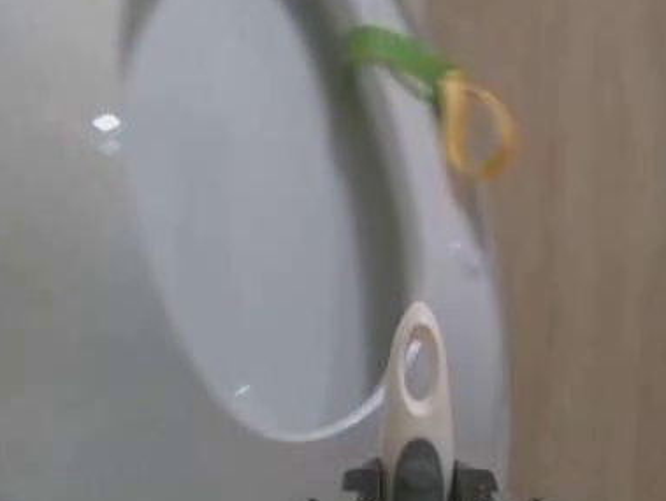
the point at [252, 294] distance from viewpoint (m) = 0.38
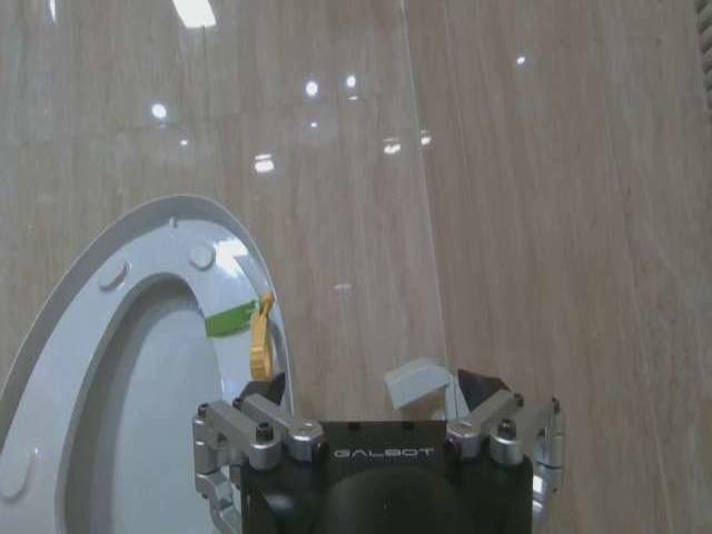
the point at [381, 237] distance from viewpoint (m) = 0.83
